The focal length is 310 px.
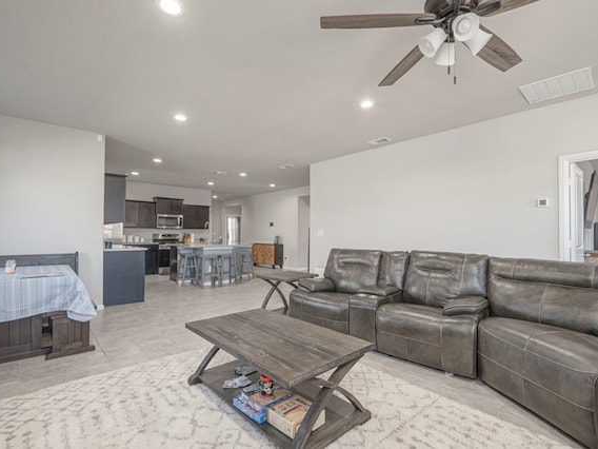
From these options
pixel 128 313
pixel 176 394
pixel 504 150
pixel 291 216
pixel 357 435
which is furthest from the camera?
pixel 291 216

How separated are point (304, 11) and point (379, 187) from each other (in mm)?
3719

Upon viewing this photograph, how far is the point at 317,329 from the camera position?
2.29 m

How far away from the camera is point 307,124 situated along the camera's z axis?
4.26 m

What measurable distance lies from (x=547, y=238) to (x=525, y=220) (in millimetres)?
308

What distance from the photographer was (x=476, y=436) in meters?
1.81

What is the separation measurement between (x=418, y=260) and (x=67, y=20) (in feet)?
12.4

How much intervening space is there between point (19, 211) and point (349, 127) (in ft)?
15.0

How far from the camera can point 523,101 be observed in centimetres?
338

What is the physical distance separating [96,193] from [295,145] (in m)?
3.18

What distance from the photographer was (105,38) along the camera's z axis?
7.82ft

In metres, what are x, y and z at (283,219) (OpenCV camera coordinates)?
(-0.51, -0.16, 10.79)

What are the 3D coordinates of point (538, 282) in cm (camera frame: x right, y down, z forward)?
(211, 52, 262)

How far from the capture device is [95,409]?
2.14m

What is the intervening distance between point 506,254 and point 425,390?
7.96 feet

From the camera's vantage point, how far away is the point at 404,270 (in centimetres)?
366

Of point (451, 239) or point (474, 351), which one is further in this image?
point (451, 239)

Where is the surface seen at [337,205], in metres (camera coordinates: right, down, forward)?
(0.78, -0.39, 6.14)

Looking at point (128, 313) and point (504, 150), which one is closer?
point (504, 150)

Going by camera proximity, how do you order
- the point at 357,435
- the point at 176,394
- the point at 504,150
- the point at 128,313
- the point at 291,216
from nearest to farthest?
1. the point at 357,435
2. the point at 176,394
3. the point at 504,150
4. the point at 128,313
5. the point at 291,216

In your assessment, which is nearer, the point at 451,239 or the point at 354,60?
the point at 354,60

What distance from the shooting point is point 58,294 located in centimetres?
304

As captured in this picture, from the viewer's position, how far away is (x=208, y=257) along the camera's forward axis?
7.08m
